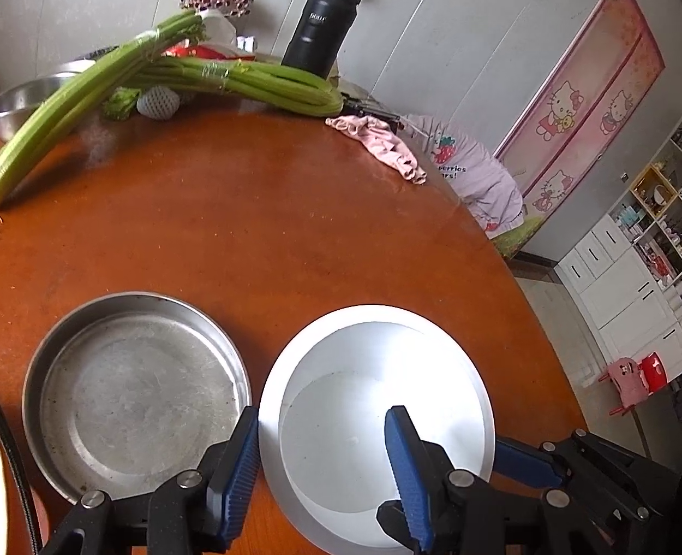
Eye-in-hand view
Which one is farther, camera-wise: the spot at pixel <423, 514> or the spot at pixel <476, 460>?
spot at pixel <476, 460>
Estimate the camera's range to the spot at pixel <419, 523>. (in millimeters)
65
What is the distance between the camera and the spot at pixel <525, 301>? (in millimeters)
430
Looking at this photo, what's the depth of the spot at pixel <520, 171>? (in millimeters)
1636
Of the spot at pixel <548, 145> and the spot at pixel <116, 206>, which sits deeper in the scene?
spot at pixel <548, 145>
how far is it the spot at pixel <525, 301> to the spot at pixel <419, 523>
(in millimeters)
442
